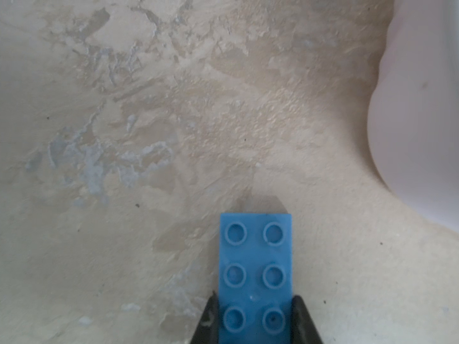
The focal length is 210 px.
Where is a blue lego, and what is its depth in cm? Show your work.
Pixel: (256, 294)
Opposite edges: (218, 295), (292, 296)
Span in pixels = sqrt((292 - 218)^2 + (296 - 295)^2) = 74 px
Real span ≈ 3.0 cm
Depth = focal length * real span / span in pixels = 210 * 3.0 / 74 = 8.5 cm
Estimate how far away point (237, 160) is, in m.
0.106
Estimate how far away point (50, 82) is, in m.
0.115
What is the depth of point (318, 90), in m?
0.108
